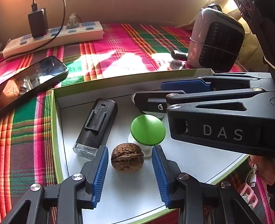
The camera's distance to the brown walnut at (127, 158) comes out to 4.7 inches.
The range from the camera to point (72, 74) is 8.1 inches.
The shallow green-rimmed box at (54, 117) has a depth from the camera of 4.9 inches.
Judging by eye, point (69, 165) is 4.9 inches from the camera.
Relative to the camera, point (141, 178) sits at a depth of 5.2 inches.
